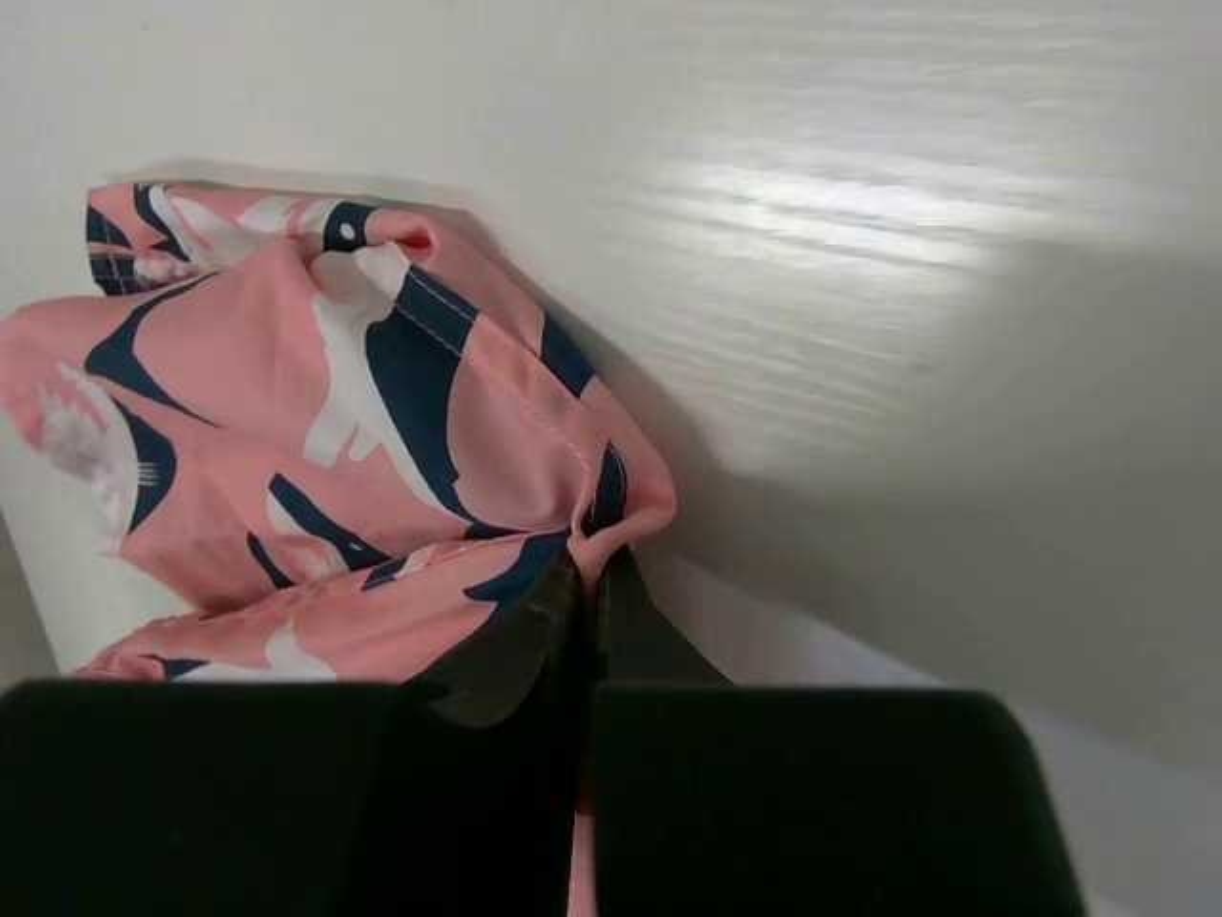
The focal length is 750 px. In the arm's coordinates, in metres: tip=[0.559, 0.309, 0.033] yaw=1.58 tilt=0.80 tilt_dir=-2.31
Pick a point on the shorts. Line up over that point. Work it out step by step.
Shorts: pixel (325, 402)
Going straight down, the gripper lands at: (634, 528)
Error right in the picture: about -0.067 m
Error up in the picture: about 0.023 m
Picture right, in the arm's axes = (cos(yaw), sin(yaw)) = (cos(1.58), sin(1.58)) = (-0.009, 1.000)
Picture up, in the arm's axes = (-sin(yaw), cos(yaw)) = (-1.000, -0.009)
Move = error right * picture right + error up * picture up = -0.067 * (-0.009, 1.000) + 0.023 * (-1.000, -0.009) = (-0.022, -0.067) m
Target = tip + move = (0.559, 0.309) + (-0.022, -0.067) = (0.537, 0.242) m
Length of the move = sqrt((-0.022)^2 + (-0.067)^2) = 0.071 m
Lined up before the move (within 0.02 m)? 0.071 >= 0.02, so no
